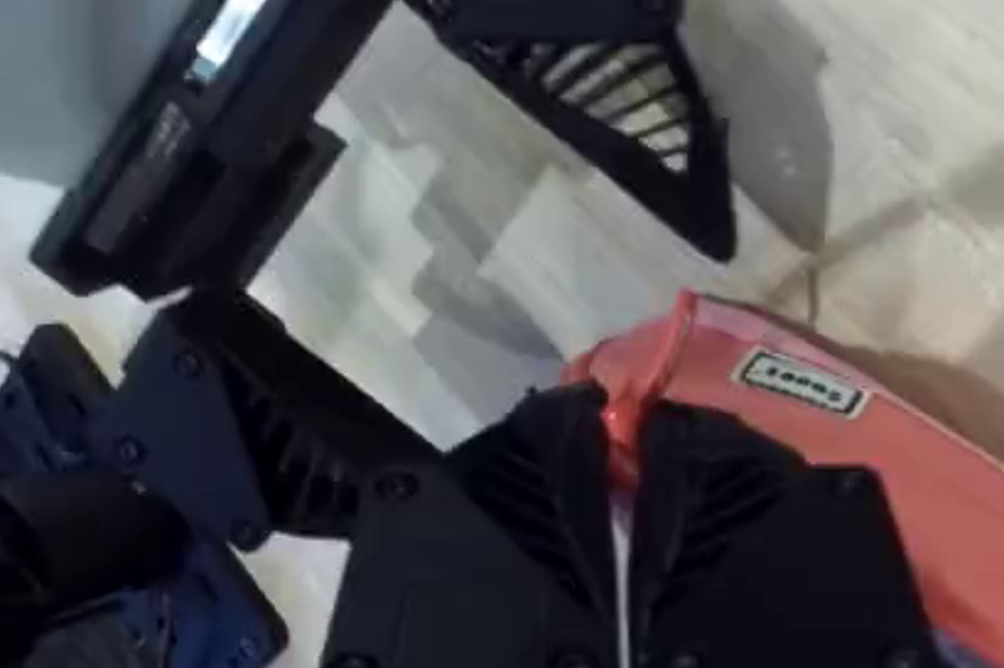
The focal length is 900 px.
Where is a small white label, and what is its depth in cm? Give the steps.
Position in the image: (769, 372)
Opposite edges: (742, 362), (866, 403)
Apparent span = sqrt((866 - 742)^2 + (403 - 362)^2) = 131 px
Physical span: about 3.6 cm
Distance from the camera = focal length * physical span / apparent span = 900 * 3.6 / 131 = 24.7 cm
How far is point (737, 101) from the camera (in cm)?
29.5
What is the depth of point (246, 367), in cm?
22.5
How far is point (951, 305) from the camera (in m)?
0.276
